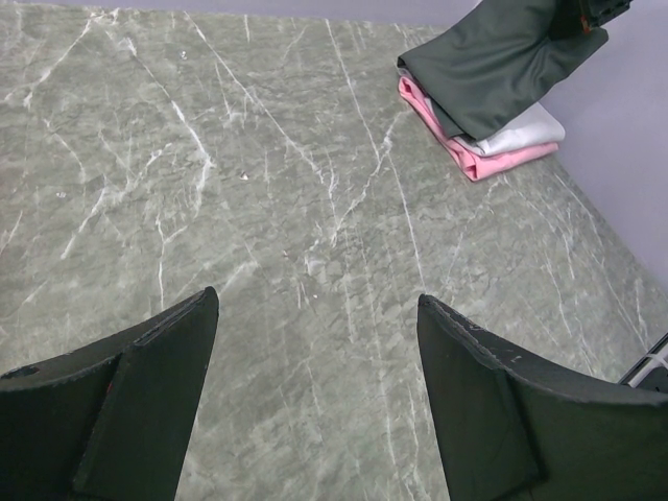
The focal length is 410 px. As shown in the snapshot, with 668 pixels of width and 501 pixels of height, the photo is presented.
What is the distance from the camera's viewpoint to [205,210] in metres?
0.422

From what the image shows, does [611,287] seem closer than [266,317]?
No

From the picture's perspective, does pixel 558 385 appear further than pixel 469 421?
No

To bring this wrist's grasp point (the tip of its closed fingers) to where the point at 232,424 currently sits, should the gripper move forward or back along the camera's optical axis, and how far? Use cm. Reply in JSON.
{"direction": "forward", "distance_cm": 18.5}

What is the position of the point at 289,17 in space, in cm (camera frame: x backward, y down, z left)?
(-65.2, -38.0, 6.9)

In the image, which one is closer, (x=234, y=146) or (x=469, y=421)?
(x=469, y=421)

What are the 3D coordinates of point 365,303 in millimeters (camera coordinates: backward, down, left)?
(-441, 54, -36)

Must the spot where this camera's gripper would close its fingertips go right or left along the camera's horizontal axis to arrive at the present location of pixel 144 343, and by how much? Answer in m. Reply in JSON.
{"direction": "left", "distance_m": 0.037}

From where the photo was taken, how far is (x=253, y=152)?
48.4 centimetres

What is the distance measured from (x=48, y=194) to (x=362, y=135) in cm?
38.3

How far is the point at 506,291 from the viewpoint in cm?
53.4

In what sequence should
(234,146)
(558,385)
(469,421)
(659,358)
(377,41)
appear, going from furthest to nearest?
(377,41) > (659,358) > (234,146) > (469,421) > (558,385)

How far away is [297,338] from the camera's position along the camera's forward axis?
0.393 m

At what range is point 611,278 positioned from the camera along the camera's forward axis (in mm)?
641

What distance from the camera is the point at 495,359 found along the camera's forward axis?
8.7 centimetres

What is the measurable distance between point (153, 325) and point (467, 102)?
23.82 inches

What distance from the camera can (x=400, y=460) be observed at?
1.222 feet

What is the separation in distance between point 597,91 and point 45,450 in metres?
0.879

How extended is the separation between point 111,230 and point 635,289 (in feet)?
2.456

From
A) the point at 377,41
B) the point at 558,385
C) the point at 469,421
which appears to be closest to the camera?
the point at 558,385

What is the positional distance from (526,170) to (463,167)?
0.155m

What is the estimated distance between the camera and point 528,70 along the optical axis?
1.925 ft

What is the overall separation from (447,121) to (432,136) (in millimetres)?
31

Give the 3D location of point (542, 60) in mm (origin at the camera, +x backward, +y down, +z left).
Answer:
(-578, -276, -300)

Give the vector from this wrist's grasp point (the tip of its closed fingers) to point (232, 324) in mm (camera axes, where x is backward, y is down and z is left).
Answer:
(-226, 47, 86)

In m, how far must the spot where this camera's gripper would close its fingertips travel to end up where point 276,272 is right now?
0.274

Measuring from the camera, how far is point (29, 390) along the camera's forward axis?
0.193 feet
